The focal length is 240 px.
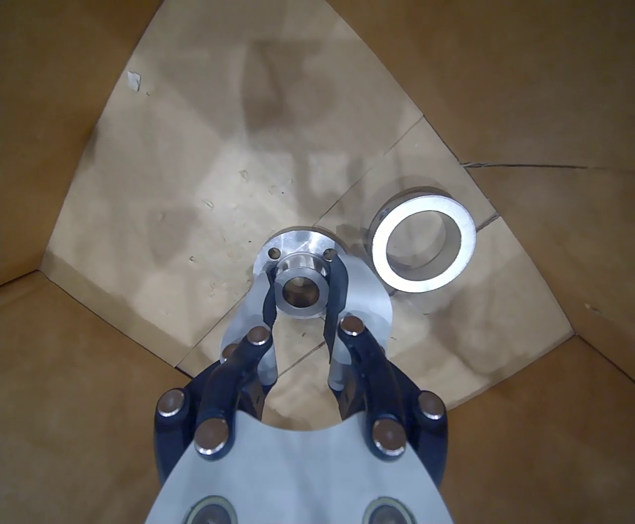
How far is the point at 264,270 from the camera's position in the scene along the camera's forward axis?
134mm

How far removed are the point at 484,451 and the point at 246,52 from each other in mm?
251

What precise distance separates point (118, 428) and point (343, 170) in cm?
19.1

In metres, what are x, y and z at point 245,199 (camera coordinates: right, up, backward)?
(-0.036, 0.032, -0.131)

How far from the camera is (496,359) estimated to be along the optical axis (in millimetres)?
153

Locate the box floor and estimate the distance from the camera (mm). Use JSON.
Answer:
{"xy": [173, 199], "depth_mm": 133}

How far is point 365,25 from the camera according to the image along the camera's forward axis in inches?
3.52

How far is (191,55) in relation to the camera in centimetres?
10.6

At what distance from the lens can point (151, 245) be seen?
144 millimetres

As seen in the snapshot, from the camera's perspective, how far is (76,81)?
0.090 metres

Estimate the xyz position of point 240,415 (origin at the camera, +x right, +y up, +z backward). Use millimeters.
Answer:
(-19, -41, -63)

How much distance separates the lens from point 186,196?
5.18 inches

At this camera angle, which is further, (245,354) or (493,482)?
(493,482)

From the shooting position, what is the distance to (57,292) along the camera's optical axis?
154 millimetres

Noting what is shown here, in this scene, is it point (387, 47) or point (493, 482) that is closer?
point (387, 47)

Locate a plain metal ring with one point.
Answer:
(421, 243)

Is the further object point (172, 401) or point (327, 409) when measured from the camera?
point (327, 409)

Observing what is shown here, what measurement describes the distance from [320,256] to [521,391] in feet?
0.504

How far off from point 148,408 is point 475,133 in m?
0.229
